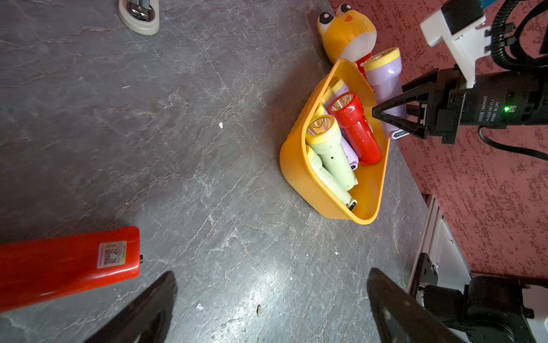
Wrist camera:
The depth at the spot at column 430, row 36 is 22.3 cm.
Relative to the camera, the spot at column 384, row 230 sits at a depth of 39.7 cm.
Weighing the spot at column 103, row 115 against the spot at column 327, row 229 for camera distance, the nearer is the spot at column 103, row 115.
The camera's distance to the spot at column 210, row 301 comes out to 18.8 cm.
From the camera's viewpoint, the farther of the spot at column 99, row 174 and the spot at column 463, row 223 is the spot at column 463, row 223.
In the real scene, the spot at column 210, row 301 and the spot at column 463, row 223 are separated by 73.8 cm, point to point.
